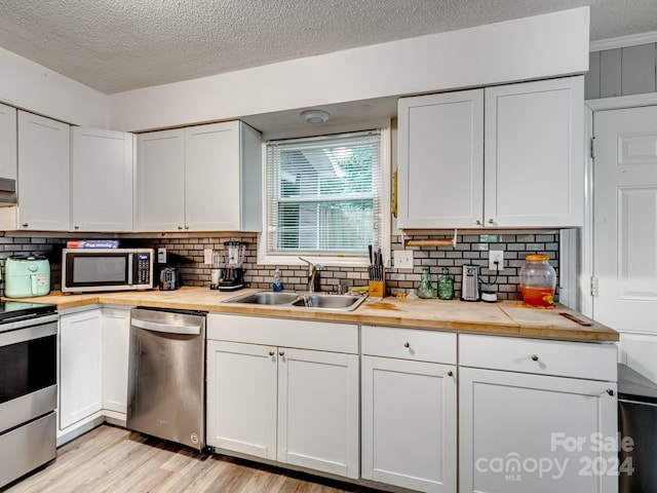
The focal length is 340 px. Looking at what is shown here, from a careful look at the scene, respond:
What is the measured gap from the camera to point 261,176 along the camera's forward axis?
106 inches

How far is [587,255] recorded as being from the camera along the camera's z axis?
2031mm

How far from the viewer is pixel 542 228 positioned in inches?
76.4

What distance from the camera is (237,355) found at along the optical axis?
1962mm

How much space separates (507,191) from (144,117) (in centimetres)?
261

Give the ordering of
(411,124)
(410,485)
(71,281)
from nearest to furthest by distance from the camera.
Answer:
(410,485) → (411,124) → (71,281)

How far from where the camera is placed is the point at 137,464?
6.49 ft

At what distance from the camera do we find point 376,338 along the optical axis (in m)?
1.72

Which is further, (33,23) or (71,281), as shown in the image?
(71,281)

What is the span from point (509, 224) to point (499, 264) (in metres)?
0.39

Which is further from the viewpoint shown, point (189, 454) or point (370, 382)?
point (189, 454)

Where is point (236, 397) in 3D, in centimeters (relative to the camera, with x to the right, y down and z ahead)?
(-54, 88, 197)

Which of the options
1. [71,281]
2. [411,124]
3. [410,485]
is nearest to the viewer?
[410,485]

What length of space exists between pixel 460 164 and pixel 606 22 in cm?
106

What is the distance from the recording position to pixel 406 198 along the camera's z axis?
2.02m

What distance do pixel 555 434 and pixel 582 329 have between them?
19.1 inches

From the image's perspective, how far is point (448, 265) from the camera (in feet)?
7.39

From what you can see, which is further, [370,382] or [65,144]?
[65,144]

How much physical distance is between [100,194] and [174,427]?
176 centimetres

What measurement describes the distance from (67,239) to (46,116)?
3.12ft

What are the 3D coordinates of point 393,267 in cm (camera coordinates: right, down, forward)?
(46, 15, 238)

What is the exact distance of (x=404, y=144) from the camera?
201 centimetres

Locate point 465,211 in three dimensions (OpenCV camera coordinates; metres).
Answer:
(0.78, -0.20, 1.92)
